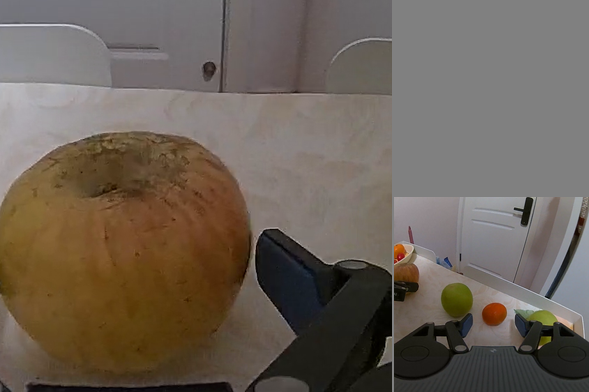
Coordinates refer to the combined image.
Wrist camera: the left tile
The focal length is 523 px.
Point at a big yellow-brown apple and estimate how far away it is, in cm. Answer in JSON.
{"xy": [122, 238], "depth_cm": 11.4}
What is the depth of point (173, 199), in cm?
12.1
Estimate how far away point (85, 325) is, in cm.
11.5
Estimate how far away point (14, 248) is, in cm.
12.3
